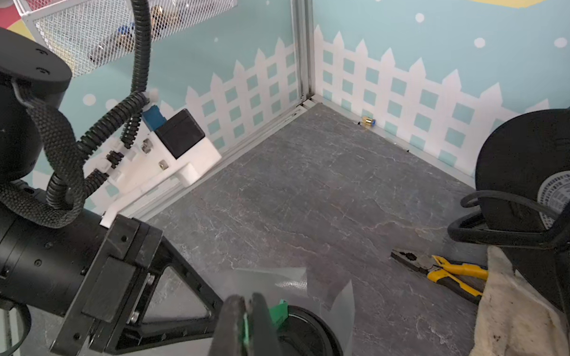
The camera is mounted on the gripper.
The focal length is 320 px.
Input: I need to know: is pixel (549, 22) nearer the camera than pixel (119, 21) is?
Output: No
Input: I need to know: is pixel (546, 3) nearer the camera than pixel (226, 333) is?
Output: No
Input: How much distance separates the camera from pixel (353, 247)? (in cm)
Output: The camera depth at pixel (353, 247) is 53.9 cm.
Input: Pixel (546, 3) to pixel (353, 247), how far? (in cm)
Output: The actual distance between pixel (546, 3) and pixel (353, 247) is close to 39.3 cm.
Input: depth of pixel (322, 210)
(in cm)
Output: The depth of pixel (322, 210) is 58.6 cm.
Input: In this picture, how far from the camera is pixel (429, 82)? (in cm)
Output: From the viewpoint of this photo, pixel (429, 82) is 59.2 cm away.
